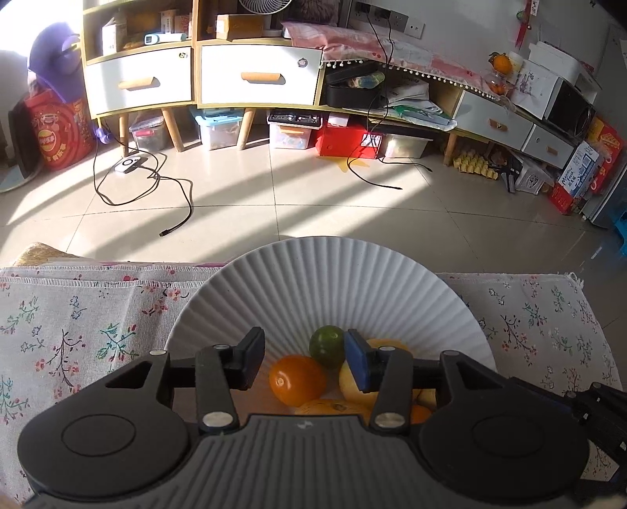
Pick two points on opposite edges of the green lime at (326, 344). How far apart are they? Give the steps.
True size ~ 2.7 cm
Endpoints: (326, 325), (326, 369)
Size in the image = 369 - 325 = 44 px
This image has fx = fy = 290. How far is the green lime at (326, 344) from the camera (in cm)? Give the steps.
Distance = focal length * true size / size in the image = 290 * 2.7 / 44 = 17.8 cm
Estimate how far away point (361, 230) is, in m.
0.777
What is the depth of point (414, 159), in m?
1.098
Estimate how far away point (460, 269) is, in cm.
74.7
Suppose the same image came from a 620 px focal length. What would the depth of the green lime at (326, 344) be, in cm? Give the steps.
Distance = focal length * true size / size in the image = 620 * 2.7 / 44 = 38.0 cm
